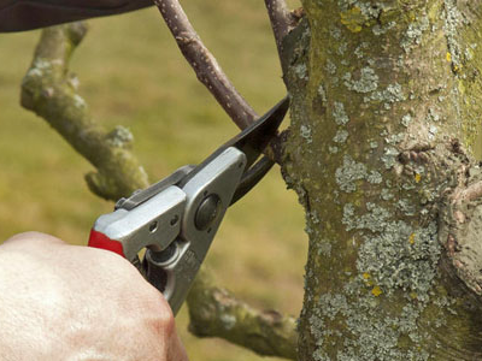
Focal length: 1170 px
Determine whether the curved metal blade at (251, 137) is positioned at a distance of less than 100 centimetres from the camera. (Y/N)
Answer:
Y
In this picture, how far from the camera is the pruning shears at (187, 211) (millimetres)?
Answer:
608 millimetres
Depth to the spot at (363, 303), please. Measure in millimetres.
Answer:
551 millimetres
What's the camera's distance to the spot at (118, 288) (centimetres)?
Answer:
53.9 centimetres
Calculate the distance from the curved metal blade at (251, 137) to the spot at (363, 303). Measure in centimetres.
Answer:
12.7 centimetres
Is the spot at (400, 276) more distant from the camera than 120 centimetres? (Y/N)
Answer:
N
